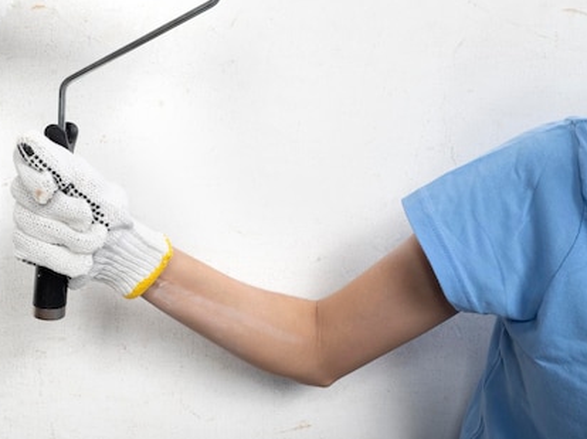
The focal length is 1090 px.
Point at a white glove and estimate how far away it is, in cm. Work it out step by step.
Location: (80, 221)
Edge pixels: (14, 160), (149, 286)
Size in pixels = √((149 − 14)² + (286 − 160)²) = 185 px
True size ≈ 13.9 cm
Distance from the camera = focal length × true size / size in pixels = 1090 × 13.9 / 185 = 81.9 cm
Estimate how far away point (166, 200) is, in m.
0.956
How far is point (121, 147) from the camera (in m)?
0.956
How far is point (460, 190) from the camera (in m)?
0.841
